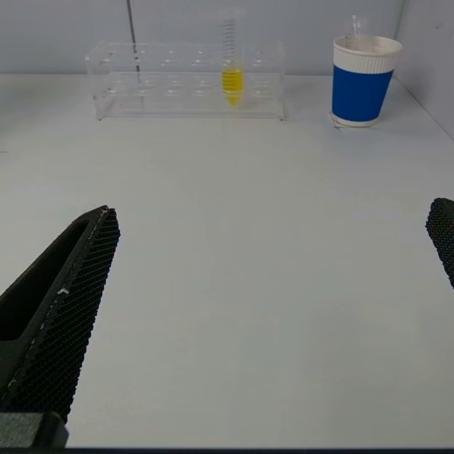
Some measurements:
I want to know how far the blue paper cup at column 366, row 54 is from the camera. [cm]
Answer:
It's 44.1 cm away.
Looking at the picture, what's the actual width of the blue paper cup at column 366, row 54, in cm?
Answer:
Best guess: 6.2 cm.
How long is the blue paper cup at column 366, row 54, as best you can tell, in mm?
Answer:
Around 110 mm, longest side.
